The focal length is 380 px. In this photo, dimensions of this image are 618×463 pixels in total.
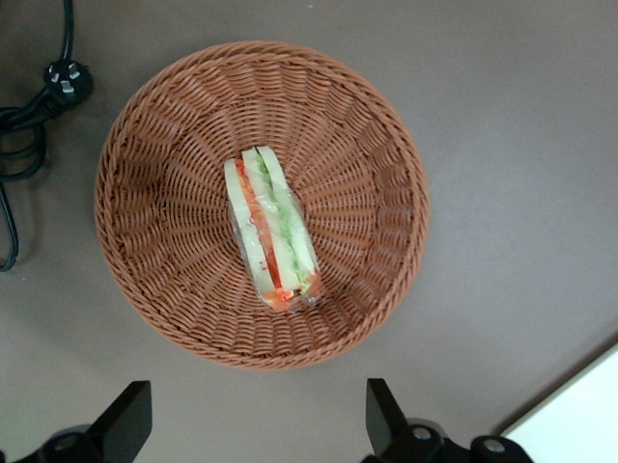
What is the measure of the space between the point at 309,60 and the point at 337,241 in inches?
6.52

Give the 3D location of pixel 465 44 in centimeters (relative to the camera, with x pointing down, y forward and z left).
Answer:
(-18.0, 34.9, -14.5)

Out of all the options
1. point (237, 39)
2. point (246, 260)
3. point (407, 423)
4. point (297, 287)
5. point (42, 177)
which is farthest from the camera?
point (42, 177)

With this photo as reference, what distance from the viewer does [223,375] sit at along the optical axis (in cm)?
42.3

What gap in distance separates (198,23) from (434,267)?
33.3 centimetres

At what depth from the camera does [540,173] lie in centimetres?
37.7

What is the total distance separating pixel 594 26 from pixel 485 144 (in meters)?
0.139

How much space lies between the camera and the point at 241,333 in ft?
1.229

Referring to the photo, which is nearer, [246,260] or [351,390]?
[246,260]

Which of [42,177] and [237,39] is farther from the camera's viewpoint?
[42,177]

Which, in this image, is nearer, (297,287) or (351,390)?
(297,287)

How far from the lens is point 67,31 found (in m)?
0.339

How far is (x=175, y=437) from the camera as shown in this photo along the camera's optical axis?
440 millimetres

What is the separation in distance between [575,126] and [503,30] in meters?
0.119

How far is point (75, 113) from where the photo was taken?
0.358 metres

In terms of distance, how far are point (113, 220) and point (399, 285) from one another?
261mm

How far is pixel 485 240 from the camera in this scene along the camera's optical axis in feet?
1.285

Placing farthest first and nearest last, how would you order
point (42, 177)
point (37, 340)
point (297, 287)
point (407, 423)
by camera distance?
point (37, 340), point (42, 177), point (297, 287), point (407, 423)

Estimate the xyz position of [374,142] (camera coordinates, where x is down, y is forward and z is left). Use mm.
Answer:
(-84, 336, -56)

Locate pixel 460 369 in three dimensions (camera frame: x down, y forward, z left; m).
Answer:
(0.153, 0.425, -0.169)

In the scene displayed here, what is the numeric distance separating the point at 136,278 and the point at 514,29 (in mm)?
420

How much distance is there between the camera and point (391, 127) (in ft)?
1.019

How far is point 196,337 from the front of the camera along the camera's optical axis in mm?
357
